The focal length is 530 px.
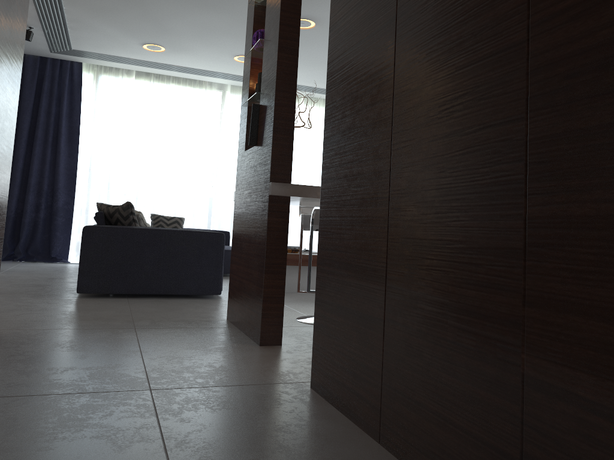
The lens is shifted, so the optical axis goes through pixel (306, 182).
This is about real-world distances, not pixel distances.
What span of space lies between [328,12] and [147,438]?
13.8ft

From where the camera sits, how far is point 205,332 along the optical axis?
8.86ft

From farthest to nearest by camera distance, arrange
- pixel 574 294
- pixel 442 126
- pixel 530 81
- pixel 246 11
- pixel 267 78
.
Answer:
pixel 246 11 → pixel 267 78 → pixel 442 126 → pixel 530 81 → pixel 574 294

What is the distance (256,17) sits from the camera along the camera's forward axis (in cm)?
313

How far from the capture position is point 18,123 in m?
6.54

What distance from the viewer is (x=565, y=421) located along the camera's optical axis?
0.83 m

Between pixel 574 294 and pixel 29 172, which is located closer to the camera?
pixel 574 294

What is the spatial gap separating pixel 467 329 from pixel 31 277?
4.69 m

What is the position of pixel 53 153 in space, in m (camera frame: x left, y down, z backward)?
(3.20, -0.38, -6.68)

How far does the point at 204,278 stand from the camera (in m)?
3.95

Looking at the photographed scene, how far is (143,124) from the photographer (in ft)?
23.3

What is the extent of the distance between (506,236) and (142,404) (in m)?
1.17

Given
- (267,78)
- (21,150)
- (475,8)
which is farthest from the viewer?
(21,150)

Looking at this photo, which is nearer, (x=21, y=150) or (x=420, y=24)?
(x=420, y=24)

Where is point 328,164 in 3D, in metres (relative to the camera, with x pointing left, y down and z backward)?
(-0.07, -0.06, -1.85)

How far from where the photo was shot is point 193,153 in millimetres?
7335

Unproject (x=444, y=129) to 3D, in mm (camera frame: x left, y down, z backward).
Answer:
(-314, -123, -1212)

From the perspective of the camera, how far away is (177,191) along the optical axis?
716 centimetres

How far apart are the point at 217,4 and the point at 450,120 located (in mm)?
4066

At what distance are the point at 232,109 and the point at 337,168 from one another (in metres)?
5.93

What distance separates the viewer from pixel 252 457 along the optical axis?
124cm

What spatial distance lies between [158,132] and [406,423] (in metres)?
6.49

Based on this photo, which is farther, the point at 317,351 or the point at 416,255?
the point at 317,351
